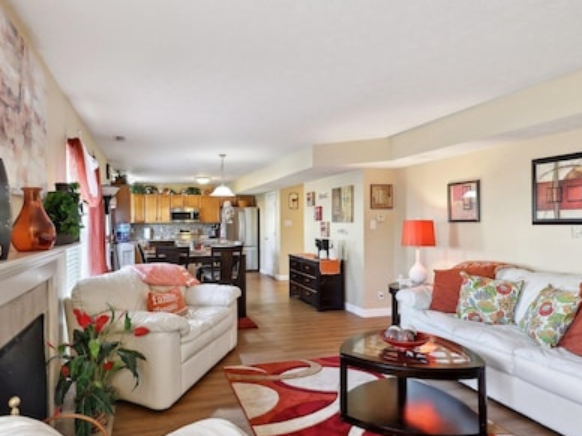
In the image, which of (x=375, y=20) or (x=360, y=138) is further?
(x=360, y=138)

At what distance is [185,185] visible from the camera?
10984 mm

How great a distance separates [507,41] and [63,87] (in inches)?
119

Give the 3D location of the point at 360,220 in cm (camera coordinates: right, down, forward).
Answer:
(95, 5, 605)

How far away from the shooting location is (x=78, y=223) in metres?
2.32

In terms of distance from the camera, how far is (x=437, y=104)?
12.9 ft

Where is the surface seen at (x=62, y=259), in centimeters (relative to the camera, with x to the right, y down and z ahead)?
(-178, 33, 309)

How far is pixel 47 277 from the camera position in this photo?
7.73 ft

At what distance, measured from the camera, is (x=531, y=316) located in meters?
3.35

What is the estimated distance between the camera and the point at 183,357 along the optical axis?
10.4ft

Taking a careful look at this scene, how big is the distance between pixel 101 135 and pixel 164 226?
590 cm

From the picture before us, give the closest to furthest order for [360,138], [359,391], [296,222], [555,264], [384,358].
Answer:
[384,358]
[359,391]
[555,264]
[360,138]
[296,222]

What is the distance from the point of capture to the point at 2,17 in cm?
171

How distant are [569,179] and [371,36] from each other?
2429 mm

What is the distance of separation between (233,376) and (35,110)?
2607 mm

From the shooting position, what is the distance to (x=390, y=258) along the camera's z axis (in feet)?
20.1

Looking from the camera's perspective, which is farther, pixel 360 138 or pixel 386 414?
pixel 360 138

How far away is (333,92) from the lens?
3.47 metres

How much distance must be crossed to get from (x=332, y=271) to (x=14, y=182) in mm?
4971

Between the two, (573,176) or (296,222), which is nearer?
(573,176)

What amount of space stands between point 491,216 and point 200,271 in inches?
157

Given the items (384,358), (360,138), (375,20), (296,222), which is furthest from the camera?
(296,222)

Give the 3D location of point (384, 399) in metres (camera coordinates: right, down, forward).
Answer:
(0.69, 1.38, 3.20)
